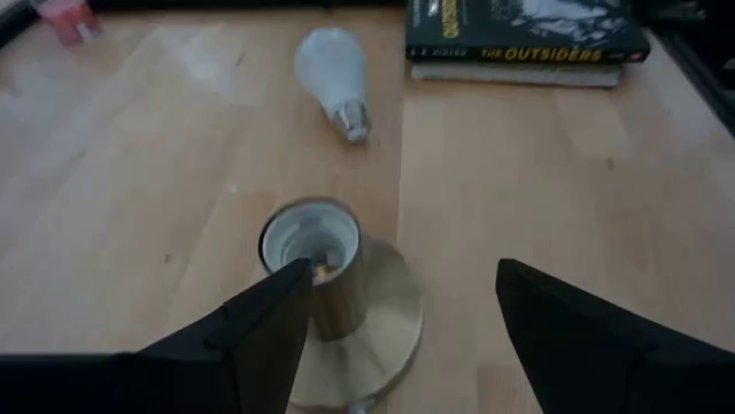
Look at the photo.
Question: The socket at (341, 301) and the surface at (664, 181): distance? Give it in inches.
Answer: 9.3

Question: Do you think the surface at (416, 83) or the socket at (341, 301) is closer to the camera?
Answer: socket at (341, 301)

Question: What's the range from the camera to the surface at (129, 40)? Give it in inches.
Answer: 16.4

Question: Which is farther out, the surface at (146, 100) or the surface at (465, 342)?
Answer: surface at (146, 100)

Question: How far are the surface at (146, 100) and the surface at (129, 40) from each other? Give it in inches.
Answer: 5.3

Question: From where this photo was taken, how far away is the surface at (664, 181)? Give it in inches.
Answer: 9.7

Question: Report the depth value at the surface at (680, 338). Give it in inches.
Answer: 2.5

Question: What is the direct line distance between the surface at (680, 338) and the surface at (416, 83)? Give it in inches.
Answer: 11.8

